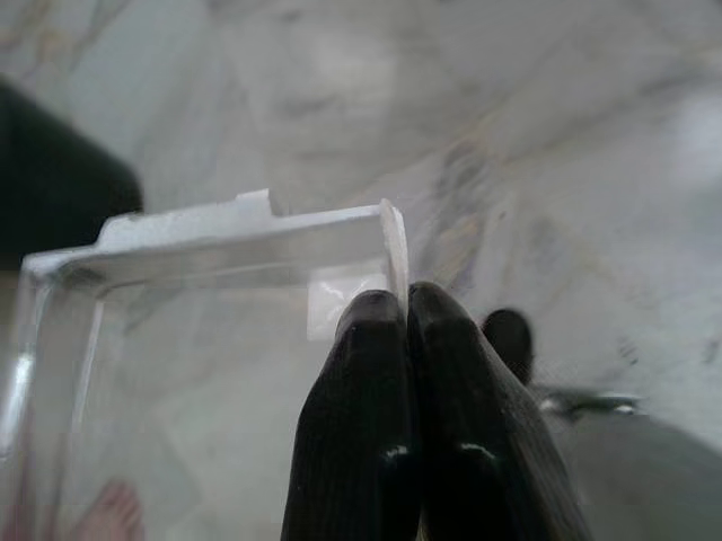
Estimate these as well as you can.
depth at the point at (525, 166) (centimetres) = 65.4
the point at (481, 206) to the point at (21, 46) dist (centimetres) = 94.3
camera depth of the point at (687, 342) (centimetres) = 56.8
